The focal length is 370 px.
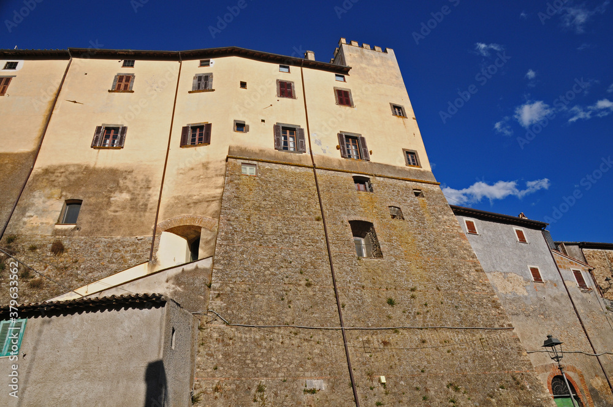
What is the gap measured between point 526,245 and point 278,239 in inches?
527

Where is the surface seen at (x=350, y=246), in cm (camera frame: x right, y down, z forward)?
(163, 158, 1388)

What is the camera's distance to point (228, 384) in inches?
382

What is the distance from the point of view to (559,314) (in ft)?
56.1

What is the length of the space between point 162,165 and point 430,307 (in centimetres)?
1170

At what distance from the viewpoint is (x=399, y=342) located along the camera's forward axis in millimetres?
11945

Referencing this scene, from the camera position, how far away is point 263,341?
10.7 metres

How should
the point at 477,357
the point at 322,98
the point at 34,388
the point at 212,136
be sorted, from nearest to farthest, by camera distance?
1. the point at 34,388
2. the point at 477,357
3. the point at 212,136
4. the point at 322,98

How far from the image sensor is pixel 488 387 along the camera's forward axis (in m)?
11.7

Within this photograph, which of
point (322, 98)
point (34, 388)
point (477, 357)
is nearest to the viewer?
point (34, 388)

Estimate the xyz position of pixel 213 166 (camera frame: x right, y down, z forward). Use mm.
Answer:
(-3770, -1505, 15180)

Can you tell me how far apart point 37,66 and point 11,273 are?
10883mm

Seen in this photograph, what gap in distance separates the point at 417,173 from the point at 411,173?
1.36ft

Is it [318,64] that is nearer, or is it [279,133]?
[279,133]

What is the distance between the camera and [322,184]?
15.8 metres

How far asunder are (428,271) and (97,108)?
51.3 feet

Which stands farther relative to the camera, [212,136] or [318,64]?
[318,64]

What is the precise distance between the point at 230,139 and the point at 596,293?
19935 millimetres

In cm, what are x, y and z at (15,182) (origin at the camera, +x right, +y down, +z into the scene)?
(-1104, -80, 1419)

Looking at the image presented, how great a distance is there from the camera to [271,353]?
34.6 ft

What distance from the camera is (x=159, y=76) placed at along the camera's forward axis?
18.1 meters

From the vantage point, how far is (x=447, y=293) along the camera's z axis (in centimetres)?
1365

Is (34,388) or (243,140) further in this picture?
(243,140)
